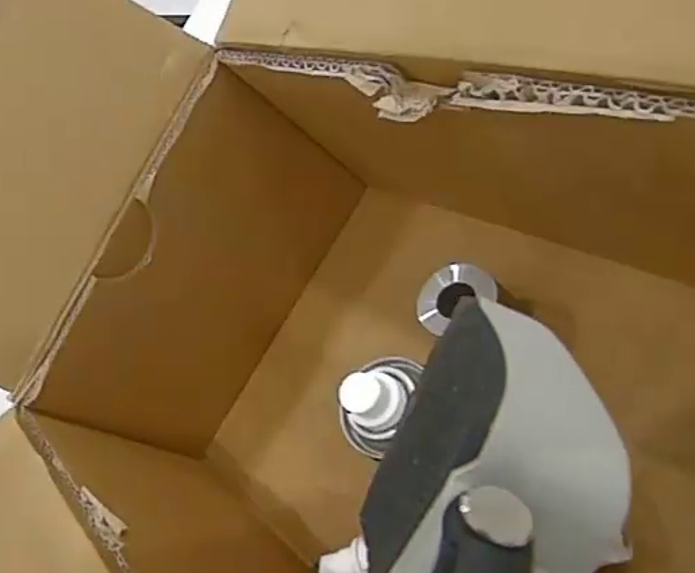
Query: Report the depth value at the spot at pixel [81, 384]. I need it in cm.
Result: 35 cm.
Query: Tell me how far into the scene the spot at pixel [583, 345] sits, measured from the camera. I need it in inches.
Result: 14 in.
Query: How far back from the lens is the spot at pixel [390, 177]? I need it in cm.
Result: 42 cm.
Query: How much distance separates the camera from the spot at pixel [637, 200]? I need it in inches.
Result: 11 in.
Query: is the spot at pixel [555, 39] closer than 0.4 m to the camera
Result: Yes.
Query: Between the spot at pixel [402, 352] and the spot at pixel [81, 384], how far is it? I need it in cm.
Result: 18 cm.
